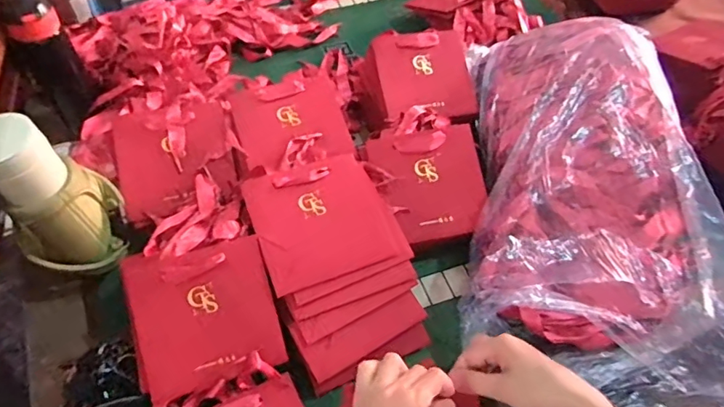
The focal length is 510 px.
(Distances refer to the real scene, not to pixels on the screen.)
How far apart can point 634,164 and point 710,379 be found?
0.247 m

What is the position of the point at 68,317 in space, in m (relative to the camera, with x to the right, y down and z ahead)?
(-0.354, 0.137, 0.622)

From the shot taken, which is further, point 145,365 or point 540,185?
point 540,185

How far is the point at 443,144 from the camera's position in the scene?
0.645 m

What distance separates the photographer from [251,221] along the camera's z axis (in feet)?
1.857

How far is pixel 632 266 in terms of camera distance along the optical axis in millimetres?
567

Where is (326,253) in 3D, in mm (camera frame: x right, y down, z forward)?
(-40, 55, 563)

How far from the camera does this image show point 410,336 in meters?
0.572

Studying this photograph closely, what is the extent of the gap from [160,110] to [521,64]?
19.30 inches

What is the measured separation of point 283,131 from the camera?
668mm

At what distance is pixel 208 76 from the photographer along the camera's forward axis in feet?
2.745

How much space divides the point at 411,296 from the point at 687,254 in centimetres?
33.3

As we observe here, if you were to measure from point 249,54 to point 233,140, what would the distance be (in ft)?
1.013

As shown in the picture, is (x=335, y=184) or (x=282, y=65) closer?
(x=335, y=184)

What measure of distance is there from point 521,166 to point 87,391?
55.8 centimetres

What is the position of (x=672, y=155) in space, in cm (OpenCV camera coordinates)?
(37.0, -5.8, 60.3)

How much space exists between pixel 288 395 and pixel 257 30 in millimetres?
643

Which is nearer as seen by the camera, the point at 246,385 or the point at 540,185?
the point at 246,385

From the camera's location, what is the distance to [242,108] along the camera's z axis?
67.4 centimetres

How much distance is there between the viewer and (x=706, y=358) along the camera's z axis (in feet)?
1.799

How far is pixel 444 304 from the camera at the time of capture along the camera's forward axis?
2.061 feet

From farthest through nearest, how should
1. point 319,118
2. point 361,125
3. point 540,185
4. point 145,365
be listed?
point 361,125, point 319,118, point 540,185, point 145,365

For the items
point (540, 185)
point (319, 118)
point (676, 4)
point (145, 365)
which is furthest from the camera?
point (676, 4)
